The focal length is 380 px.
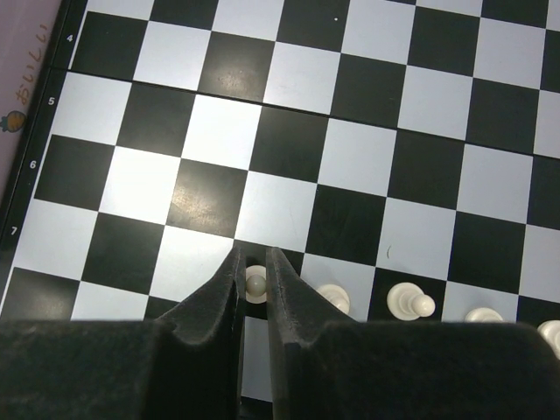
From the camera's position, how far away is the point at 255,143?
17.4 cm

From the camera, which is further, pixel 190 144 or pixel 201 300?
pixel 190 144

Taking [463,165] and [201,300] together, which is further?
[463,165]

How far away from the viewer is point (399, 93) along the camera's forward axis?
180mm

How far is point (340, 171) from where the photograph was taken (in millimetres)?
174

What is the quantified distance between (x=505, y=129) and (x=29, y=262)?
22.4cm

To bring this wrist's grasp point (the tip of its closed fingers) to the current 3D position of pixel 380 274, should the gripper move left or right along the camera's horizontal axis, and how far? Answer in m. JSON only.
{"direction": "right", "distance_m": 0.053}

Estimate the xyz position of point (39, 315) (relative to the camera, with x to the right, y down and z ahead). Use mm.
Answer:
(-105, 46, 159)

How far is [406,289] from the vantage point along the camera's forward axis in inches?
6.45

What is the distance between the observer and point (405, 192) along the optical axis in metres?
0.17

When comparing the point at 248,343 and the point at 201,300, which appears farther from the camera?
the point at 248,343

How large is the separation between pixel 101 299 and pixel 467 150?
6.98 inches

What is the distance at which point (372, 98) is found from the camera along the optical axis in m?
0.18

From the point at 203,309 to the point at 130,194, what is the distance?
10.3 centimetres

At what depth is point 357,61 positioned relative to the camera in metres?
0.18

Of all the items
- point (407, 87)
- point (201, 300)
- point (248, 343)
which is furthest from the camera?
point (407, 87)

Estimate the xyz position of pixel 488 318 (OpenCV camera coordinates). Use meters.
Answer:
(0.088, 0.046, 0.164)

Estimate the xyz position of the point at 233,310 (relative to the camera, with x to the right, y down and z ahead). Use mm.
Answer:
(-12, 25, 94)

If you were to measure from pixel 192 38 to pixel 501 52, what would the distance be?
0.483 feet

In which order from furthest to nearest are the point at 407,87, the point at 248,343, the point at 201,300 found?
the point at 407,87 → the point at 248,343 → the point at 201,300

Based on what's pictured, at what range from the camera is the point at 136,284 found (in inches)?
6.40

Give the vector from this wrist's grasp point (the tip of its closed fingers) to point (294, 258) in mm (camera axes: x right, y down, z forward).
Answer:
(16, 4, 18)

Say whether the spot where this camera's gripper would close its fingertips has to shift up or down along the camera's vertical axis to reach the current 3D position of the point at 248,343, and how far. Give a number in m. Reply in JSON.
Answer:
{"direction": "down", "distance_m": 0.039}

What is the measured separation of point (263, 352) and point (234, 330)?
73 mm

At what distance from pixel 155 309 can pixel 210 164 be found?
2.70 inches

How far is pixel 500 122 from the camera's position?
0.591 feet

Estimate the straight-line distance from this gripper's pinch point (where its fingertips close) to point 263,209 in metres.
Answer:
0.03
